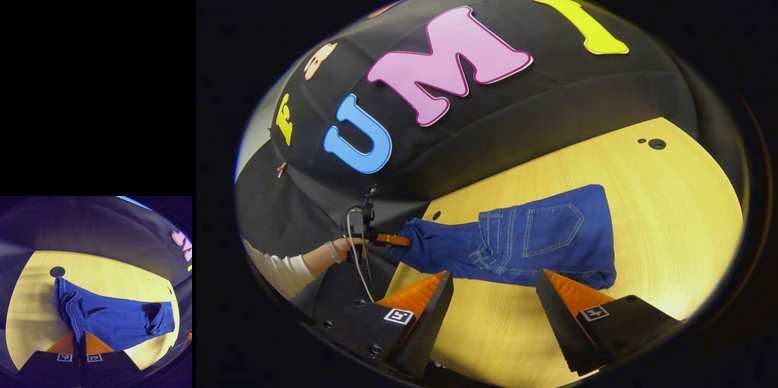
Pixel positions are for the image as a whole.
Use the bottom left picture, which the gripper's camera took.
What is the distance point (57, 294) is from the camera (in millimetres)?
180

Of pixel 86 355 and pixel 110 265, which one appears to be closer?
pixel 86 355

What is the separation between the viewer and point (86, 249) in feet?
1.037

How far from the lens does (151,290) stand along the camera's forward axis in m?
0.406

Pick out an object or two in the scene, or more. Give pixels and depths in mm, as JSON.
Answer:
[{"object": "wooden table", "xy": [32, 316], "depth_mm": 175}]

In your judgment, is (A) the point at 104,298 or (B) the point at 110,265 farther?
(B) the point at 110,265

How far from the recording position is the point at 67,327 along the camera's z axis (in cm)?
19.5

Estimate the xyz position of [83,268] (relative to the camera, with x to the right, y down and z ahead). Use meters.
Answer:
(-0.047, -0.101, 0.310)

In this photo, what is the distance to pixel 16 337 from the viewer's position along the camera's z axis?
0.124m

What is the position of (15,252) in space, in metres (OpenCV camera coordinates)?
(-0.334, -0.207, 0.202)

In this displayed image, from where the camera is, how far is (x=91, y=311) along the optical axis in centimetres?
21.6

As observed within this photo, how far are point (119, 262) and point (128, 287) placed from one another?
159 millimetres

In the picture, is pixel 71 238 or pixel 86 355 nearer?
pixel 86 355

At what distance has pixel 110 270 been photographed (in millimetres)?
354

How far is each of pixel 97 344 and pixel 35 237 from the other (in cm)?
39.1

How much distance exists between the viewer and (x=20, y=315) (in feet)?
0.524

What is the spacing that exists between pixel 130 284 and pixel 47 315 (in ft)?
1.137

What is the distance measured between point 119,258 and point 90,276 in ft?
0.632
